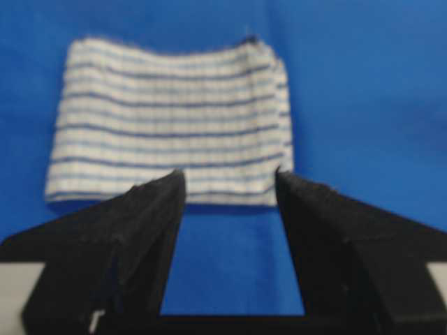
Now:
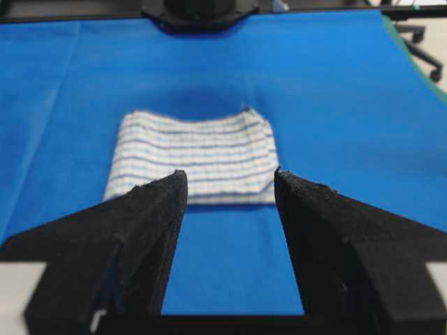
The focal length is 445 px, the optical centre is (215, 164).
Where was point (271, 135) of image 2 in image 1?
[284, 84]
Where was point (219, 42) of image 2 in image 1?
out of view
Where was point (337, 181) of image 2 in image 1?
[371, 169]
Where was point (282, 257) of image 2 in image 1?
[288, 297]
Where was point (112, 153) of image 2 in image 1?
[55, 109]
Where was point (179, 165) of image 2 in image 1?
[151, 136]
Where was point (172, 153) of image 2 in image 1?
[142, 115]
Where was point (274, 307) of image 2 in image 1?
out of view
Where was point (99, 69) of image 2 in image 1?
out of view
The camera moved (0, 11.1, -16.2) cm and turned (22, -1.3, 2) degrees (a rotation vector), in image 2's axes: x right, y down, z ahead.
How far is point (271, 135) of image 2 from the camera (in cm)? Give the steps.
Same point in image 1: (284, 84)
Lens distortion: small
Without the rotation = (284, 84) rotated by (-22, 1.3, -2) degrees = (295, 254)
Shift in y = 254 − 135 = 119 px
Pixels from centre = 254 − 164 = 90 px
Depth = (focal length × move down − pixels from centre × move ahead) ÷ shift = (445 × 11.1 − 90 × (-16.2)) ÷ 119 = (4939.5 − (-1458)) ÷ 119 = 6397.5 ÷ 119 = 53.8 cm
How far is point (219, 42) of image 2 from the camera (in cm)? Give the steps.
Same point in image 1: out of view, so can't triangulate
Depth by eye ≈ 71.8 cm
